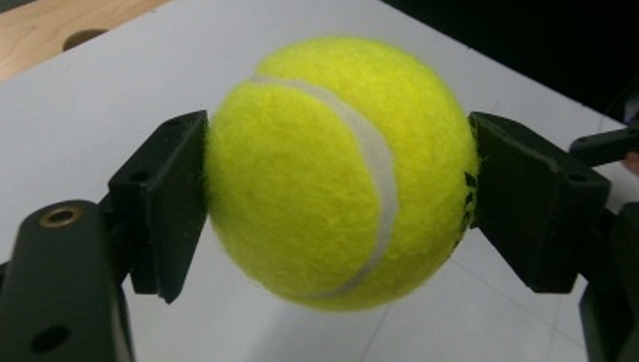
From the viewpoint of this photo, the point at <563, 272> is 8.3cm away.
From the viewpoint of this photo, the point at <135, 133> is 26.0cm away.
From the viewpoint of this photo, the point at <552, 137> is 34.9cm away.
